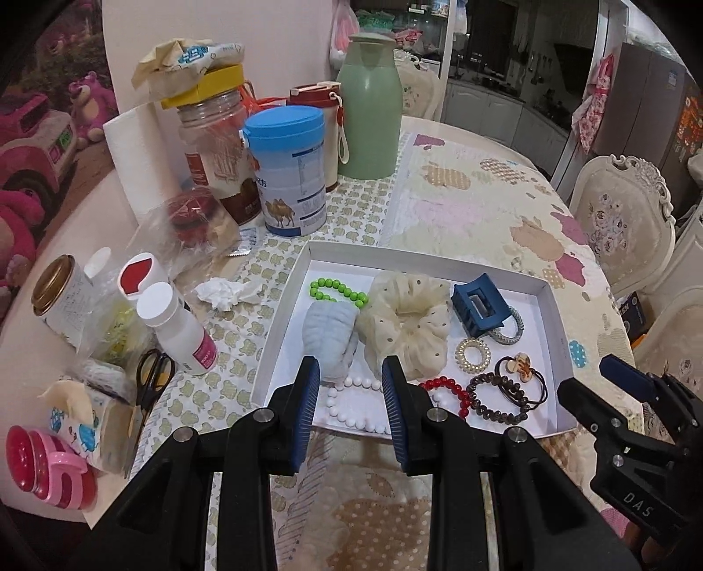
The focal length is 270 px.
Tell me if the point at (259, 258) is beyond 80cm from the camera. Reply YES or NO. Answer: NO.
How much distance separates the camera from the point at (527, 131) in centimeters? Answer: 206.8cm.
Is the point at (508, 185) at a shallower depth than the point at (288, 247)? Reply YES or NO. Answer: NO.
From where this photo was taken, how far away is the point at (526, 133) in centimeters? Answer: 209.8cm.
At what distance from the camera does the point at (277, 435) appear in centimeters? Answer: 7.3cm.
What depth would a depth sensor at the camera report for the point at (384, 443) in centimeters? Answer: 22.2cm.
